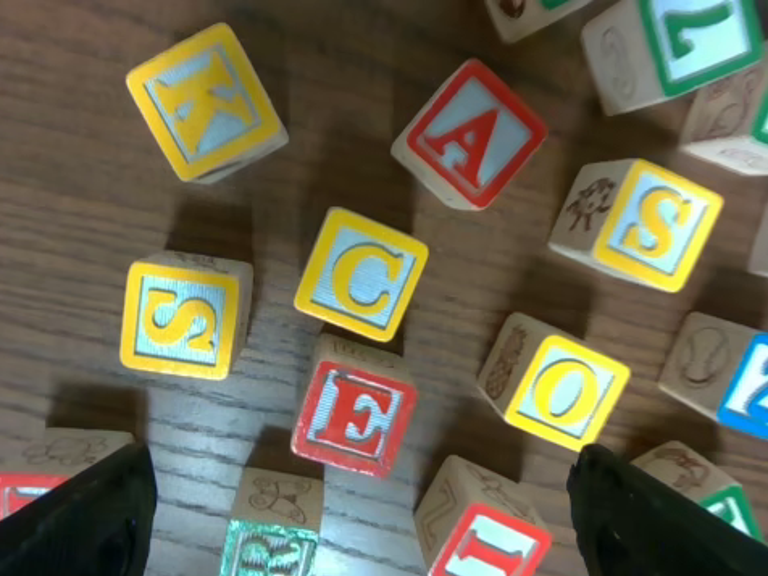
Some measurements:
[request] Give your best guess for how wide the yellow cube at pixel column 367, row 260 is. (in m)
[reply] Approx. 0.029 m
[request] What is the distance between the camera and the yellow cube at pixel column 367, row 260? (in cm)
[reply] Approx. 14.3 cm
